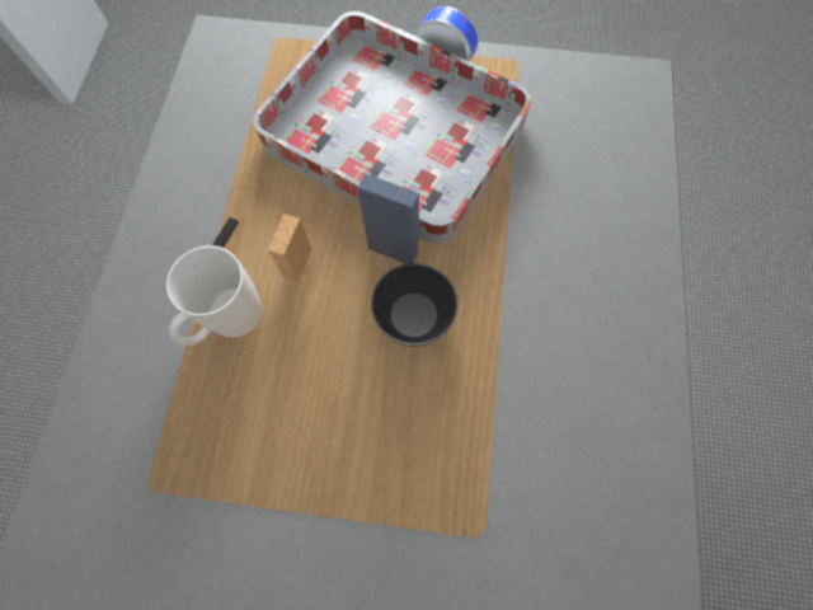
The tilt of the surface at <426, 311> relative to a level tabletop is 0°.
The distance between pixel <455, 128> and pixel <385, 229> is 22.8 cm.
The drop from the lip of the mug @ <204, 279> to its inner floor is 10.1 cm.
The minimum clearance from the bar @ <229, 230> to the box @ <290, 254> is 8.8 cm.
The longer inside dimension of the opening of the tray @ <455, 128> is 29.4 cm.
